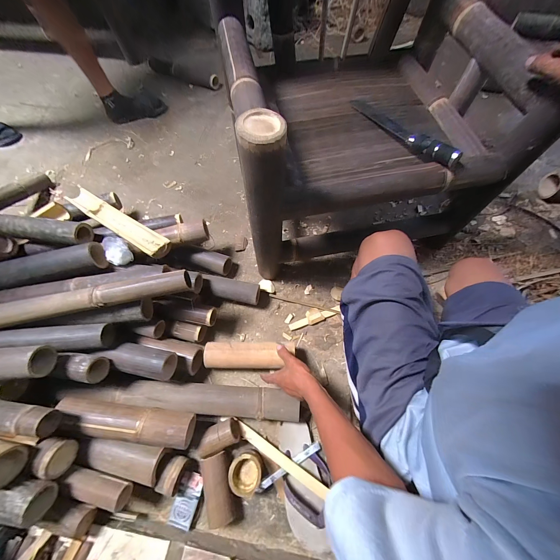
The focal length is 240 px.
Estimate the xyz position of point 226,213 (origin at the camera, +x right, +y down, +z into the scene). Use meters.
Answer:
(-0.206, -0.254, 0.916)

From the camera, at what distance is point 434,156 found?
0.51 meters

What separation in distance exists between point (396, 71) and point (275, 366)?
87.4 cm

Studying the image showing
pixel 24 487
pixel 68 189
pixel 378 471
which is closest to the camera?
pixel 378 471

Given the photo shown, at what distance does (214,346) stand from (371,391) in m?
0.40

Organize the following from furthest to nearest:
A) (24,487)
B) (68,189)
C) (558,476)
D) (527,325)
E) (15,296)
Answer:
1. (68,189)
2. (15,296)
3. (24,487)
4. (527,325)
5. (558,476)

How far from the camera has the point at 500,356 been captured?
0.818 ft

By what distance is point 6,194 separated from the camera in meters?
0.81

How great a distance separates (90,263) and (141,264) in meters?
0.12

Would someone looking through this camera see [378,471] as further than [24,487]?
No

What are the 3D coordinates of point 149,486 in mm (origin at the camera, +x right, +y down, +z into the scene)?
(-285, 450, 521)

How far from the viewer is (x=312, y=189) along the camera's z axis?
502 millimetres

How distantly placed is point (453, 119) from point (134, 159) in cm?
113.8

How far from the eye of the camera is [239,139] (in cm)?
35.4

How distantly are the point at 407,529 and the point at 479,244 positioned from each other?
3.043 feet

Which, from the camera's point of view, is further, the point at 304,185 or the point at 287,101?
the point at 287,101

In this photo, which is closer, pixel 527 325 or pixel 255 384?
pixel 527 325

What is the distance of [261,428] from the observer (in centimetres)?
62.1

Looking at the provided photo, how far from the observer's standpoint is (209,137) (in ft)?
3.51

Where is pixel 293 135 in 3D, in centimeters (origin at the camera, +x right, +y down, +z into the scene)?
(3.2, -35.0, 58.0)

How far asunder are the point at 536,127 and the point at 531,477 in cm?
61.9

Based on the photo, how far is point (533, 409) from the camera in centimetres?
15.3

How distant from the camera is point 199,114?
1117mm
